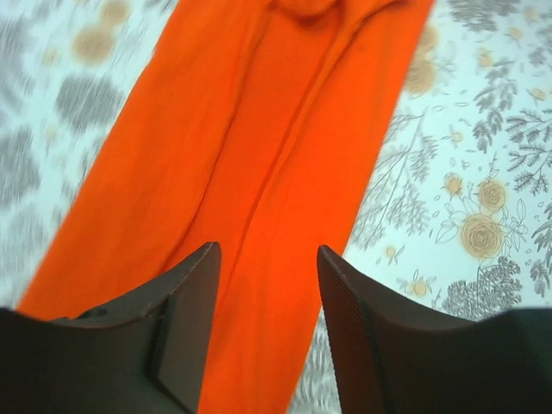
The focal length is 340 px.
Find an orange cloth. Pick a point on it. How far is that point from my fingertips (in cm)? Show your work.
Where the fingertips would meet: pixel (266, 251), depth ~ 14.9 cm
Orange cloth: pixel (242, 146), depth ~ 31.2 cm
Forward = object depth - fingertip depth = 31.2 - 14.9 = 16.3 cm
Right of the fingertips ~ -2.3 cm
Down from the fingertips ~ -7.7 cm
Straight-line distance = sqrt(forward**2 + right**2 + down**2) = sqrt(16.3**2 + (-2.3)**2 + (-7.7)**2) = 18.2 cm
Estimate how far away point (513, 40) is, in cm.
34.5
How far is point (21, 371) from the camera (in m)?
0.037
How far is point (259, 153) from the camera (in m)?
0.312
